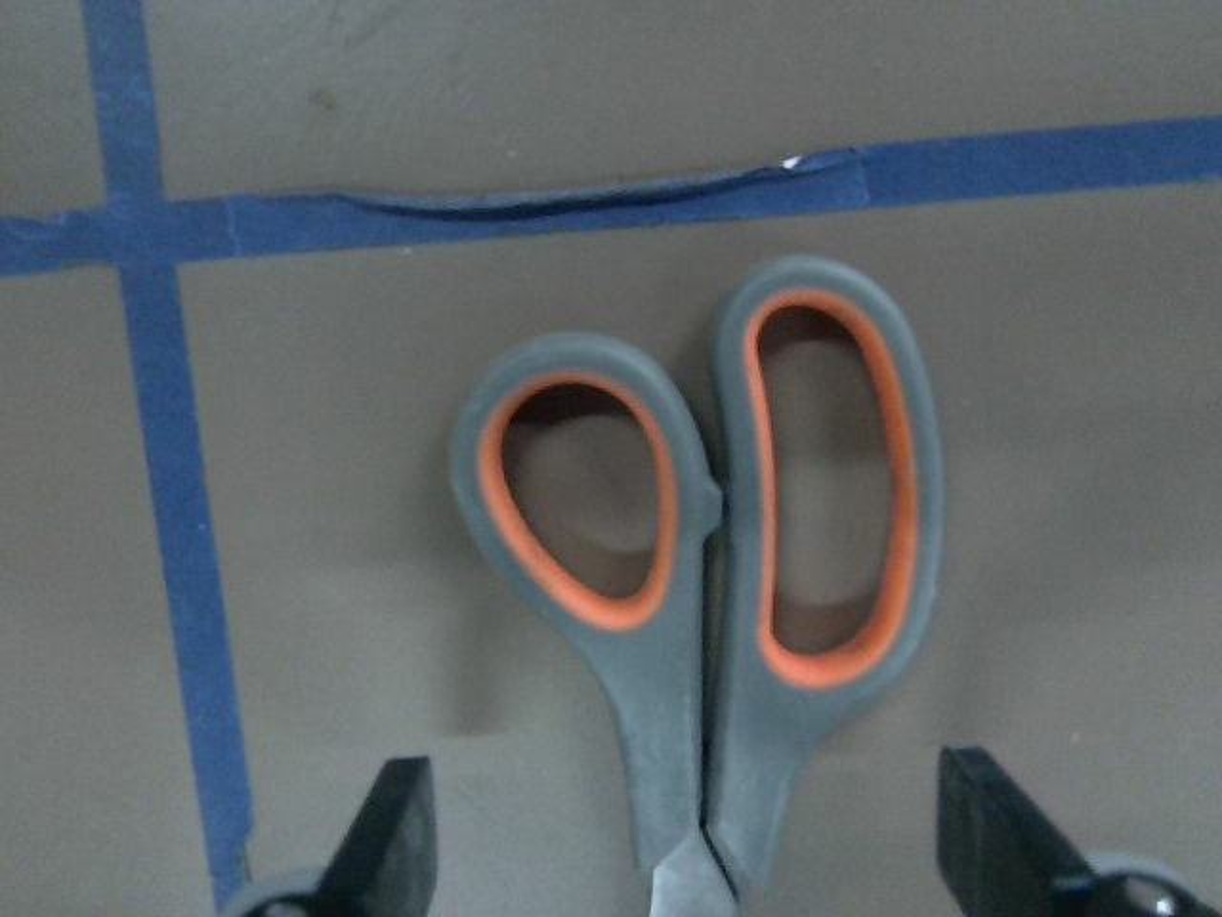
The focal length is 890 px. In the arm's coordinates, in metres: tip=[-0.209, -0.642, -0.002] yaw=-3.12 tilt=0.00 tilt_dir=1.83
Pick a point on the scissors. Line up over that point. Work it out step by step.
Scissors: pixel (678, 707)
Spot straight below the gripper: (681, 780)
Gap right in the picture ≈ -0.001 m
Gap up in the picture ≈ 0.018 m
Picture right, in the arm's axes = (cos(yaw), sin(yaw)) = (cos(-3.12), sin(-3.12)) = (-1.000, -0.022)
Picture up, in the arm's axes = (-sin(yaw), cos(yaw)) = (0.022, -1.000)
Move = gap right × picture right + gap up × picture up = -0.001 × (-1.000, -0.022) + 0.018 × (0.022, -1.000) = (0.001, -0.018) m
New position = tip + move = (-0.209, -0.642) + (0.001, -0.018) = (-0.208, -0.660) m
Distance to move = √(0.001² + (-0.018)²) = 0.018 m
Lined up before the move (within 0.02 m)? 0.018 < 0.02, so yes
